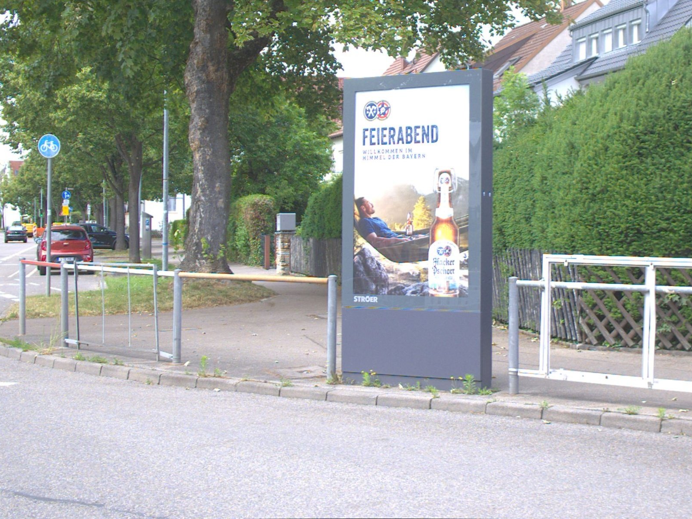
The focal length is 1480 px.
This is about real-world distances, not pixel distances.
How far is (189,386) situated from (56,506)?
521cm

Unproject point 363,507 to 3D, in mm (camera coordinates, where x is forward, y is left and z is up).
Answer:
(7917, -94, -1318)

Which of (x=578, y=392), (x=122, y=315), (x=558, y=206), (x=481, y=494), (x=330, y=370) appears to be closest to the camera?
(x=481, y=494)

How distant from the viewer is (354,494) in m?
8.30

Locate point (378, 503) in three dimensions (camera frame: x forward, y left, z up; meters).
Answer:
(8.03, -0.17, -1.31)

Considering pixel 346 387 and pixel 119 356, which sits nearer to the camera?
pixel 346 387

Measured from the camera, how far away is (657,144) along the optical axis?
14.1 meters

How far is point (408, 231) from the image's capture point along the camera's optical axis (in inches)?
484

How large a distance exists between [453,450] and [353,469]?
39.1 inches

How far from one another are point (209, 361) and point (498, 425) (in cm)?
351

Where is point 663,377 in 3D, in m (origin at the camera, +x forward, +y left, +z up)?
(12.75, -2.74, -1.01)

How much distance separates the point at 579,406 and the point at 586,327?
12.3ft

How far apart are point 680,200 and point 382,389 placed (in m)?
3.75

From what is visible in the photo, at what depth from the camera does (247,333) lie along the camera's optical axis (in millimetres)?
17504

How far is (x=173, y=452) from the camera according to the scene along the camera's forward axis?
31.8 ft

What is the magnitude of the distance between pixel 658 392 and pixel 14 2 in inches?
679

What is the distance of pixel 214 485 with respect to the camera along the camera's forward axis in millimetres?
8597

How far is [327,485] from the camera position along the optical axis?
8.53m

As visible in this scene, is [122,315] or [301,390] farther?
[122,315]

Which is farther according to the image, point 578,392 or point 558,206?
point 558,206

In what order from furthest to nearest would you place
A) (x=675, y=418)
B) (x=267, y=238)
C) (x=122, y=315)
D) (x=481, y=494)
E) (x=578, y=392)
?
(x=267, y=238) > (x=122, y=315) > (x=578, y=392) > (x=675, y=418) > (x=481, y=494)

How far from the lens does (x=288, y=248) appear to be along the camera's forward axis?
42.6 m

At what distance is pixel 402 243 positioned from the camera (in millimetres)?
12338
